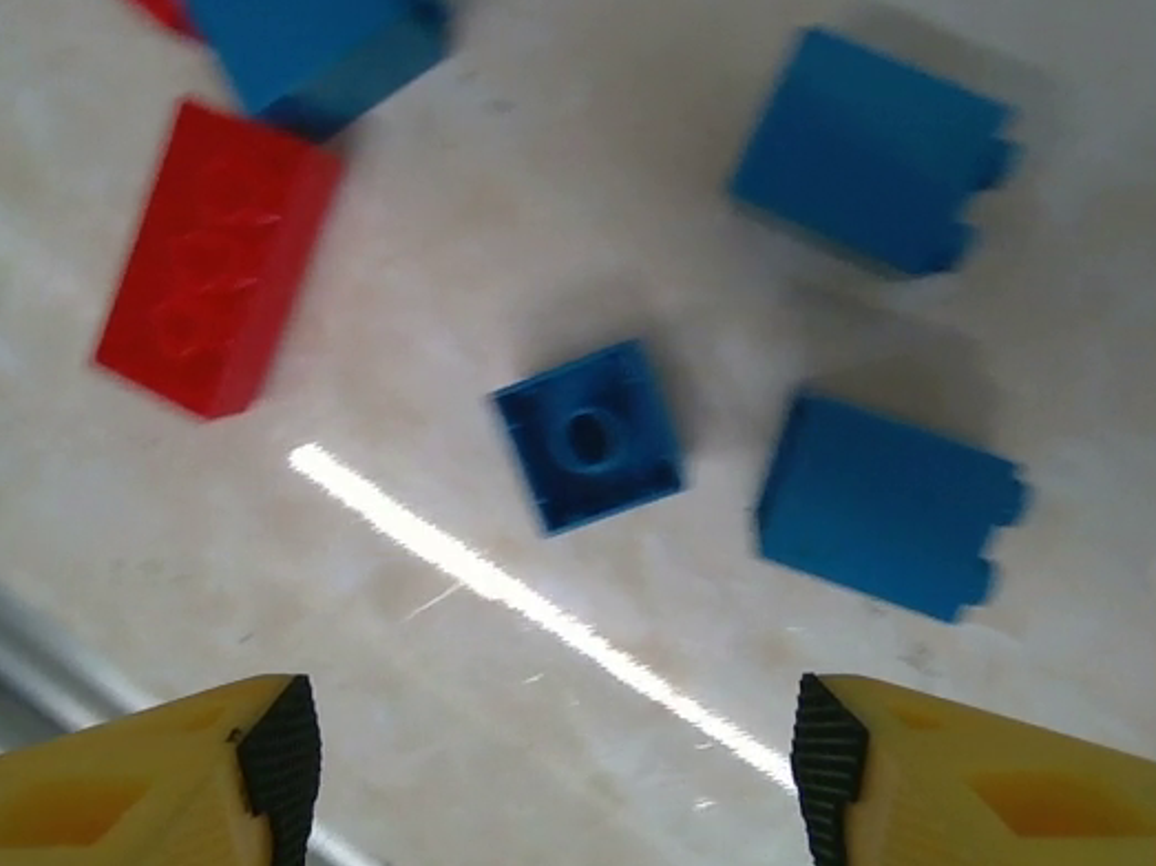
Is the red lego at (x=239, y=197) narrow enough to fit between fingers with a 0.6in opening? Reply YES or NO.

NO.

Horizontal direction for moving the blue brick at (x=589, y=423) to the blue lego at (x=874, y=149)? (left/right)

Right.

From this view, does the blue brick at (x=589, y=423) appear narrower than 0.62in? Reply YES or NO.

NO.

